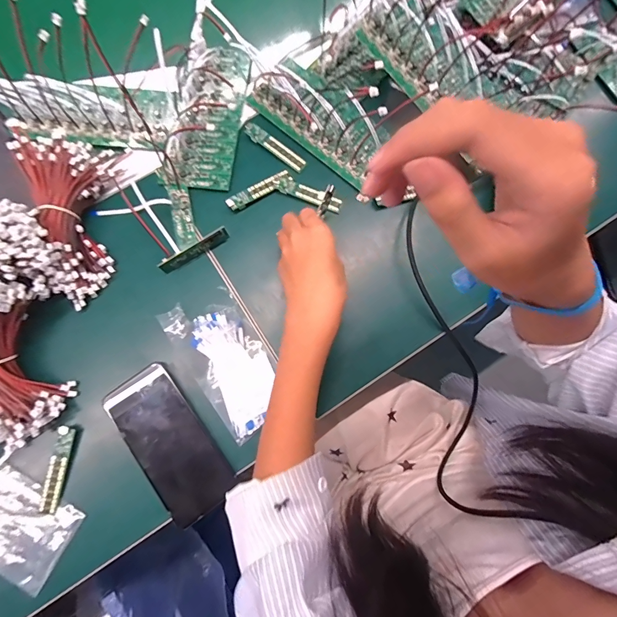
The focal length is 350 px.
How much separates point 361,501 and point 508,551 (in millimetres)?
116

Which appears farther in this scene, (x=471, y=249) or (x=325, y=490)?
(x=325, y=490)

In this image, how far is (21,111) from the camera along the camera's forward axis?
0.414 m

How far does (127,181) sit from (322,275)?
0.874 ft

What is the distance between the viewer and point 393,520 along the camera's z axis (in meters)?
0.389

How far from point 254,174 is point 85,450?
0.353 meters

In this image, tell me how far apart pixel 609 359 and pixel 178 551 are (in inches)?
26.58

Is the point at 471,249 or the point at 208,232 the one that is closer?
the point at 471,249

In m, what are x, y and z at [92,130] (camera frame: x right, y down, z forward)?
(-0.262, -0.215, 0.428)

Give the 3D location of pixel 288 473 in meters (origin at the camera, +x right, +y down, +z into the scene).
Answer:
(-0.016, 0.138, 0.296)

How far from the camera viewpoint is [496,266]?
0.158 m

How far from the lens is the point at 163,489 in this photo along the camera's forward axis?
0.347 metres

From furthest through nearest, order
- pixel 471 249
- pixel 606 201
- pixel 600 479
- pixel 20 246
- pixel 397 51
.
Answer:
1. pixel 606 201
2. pixel 397 51
3. pixel 20 246
4. pixel 600 479
5. pixel 471 249

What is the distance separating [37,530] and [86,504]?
0.048 m

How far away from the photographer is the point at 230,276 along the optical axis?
0.401 metres

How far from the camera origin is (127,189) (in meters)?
0.408

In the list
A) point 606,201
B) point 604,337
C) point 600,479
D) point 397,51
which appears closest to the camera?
point 600,479

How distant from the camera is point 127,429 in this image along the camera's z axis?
359 millimetres

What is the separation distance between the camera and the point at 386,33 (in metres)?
0.387

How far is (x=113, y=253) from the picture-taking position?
405mm

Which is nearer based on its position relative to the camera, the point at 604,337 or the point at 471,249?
the point at 471,249

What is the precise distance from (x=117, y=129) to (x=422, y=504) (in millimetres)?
563

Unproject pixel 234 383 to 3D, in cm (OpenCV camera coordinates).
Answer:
(-7.9, 8.0, 37.8)
